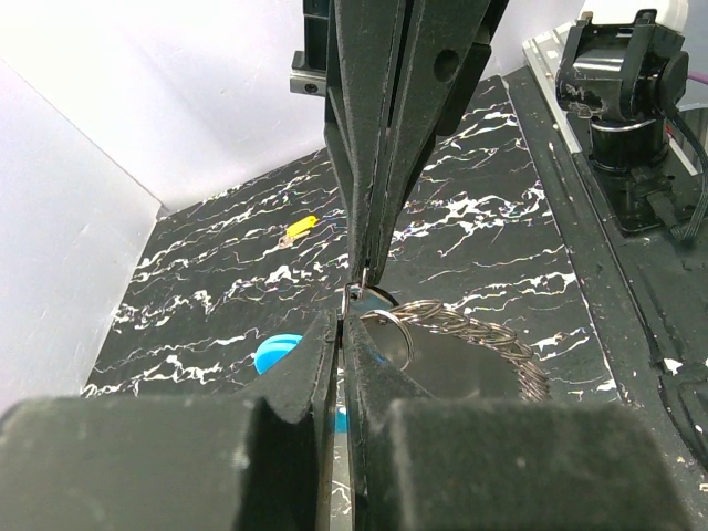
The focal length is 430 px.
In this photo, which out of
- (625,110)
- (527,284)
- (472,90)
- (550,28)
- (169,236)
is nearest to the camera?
(472,90)

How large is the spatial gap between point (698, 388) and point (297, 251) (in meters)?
0.459

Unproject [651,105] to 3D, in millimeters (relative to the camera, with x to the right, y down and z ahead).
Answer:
(253, -135, 355)

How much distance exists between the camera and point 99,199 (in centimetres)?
79.4

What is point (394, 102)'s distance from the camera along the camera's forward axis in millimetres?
142

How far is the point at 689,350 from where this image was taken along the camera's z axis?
324 millimetres

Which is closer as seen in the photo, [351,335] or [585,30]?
[351,335]

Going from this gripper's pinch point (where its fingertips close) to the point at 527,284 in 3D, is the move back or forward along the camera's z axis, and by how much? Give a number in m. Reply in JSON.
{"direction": "forward", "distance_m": 0.266}

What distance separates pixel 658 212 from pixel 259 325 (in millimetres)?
448

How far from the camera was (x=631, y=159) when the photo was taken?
1.351 ft

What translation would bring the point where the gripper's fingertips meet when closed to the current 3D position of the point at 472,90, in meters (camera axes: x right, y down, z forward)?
(0.054, -0.091, 0.026)

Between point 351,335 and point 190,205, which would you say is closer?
point 351,335

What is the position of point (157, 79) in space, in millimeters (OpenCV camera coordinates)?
(-305, -308, 696)

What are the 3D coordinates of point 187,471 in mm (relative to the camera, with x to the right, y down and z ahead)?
(-11, 15, 31)

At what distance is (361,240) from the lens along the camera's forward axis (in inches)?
6.29

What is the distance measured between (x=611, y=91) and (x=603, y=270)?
0.154 metres

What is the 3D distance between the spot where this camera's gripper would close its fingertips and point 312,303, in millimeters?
392

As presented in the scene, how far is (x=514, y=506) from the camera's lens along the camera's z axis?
0.029 m

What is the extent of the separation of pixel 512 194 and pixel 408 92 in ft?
1.282

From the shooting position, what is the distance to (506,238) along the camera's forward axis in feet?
1.506

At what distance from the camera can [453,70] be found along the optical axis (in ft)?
0.455

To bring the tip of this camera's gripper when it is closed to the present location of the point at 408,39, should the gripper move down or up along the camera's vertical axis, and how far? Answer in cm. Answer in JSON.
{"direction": "up", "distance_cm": 9.0}

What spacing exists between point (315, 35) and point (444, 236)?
1.167 ft

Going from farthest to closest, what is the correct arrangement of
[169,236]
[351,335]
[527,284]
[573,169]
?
[169,236], [573,169], [527,284], [351,335]

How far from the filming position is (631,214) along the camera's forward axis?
0.403 m

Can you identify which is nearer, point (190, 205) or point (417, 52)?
point (417, 52)

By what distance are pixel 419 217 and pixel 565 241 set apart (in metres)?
0.172
